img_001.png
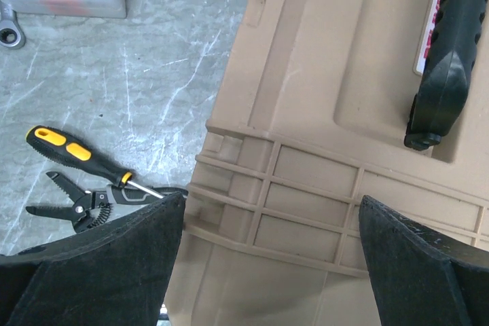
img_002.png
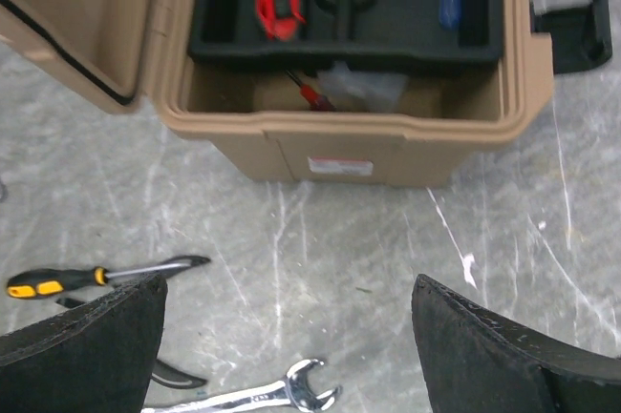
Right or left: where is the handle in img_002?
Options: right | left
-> left
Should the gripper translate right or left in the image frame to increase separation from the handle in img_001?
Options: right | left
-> left
